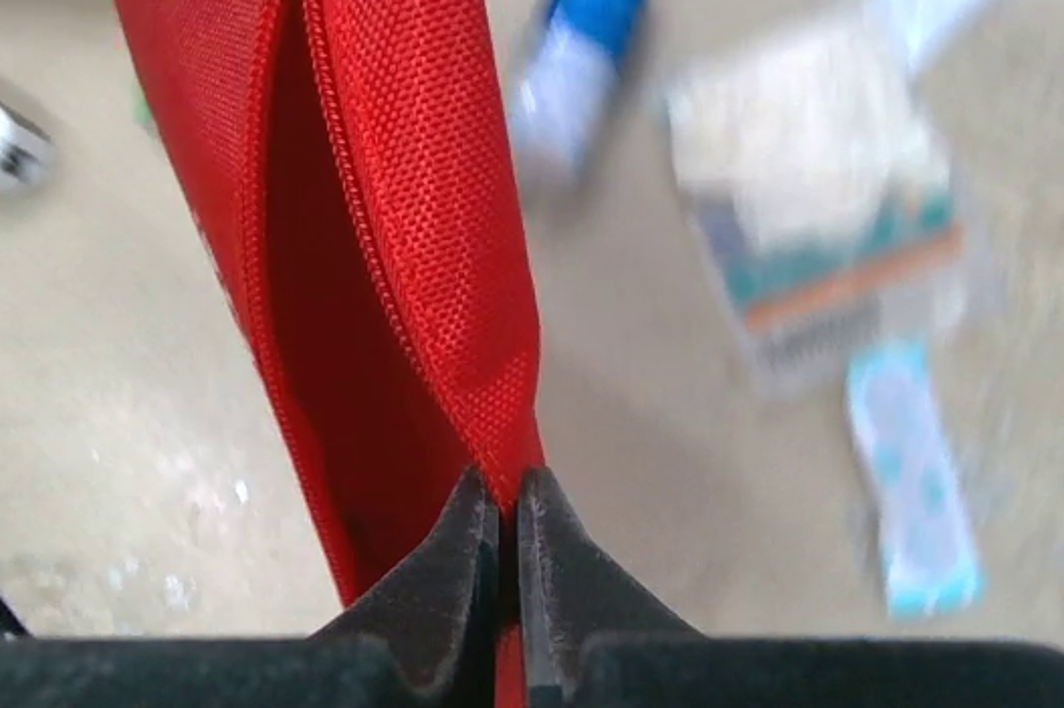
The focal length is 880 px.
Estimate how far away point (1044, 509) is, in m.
0.291
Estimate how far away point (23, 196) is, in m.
0.351
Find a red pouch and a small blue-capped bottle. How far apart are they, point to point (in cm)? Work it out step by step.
Red pouch: pixel (322, 75), depth ≈ 10.7 cm
Small blue-capped bottle: pixel (570, 73), depth ≈ 30.0 cm
Offset across the image ≈ 8.2 cm
Depth offset = 30.0 − 10.7 = 19.3 cm
Distance = √(offset across the image² + depth offset²) = √(8.2² + 19.3²) = 21.0 cm
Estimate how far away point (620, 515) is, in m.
0.308
